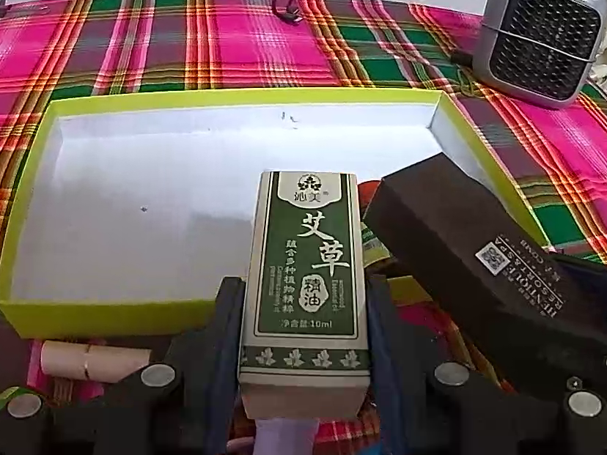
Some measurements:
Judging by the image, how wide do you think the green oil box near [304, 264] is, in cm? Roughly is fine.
Probably around 3cm.
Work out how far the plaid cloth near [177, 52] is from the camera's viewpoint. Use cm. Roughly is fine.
It's about 38cm away.
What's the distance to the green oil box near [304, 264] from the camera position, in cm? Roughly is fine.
That's 12cm.
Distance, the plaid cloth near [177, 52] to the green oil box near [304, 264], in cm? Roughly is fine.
About 32cm.
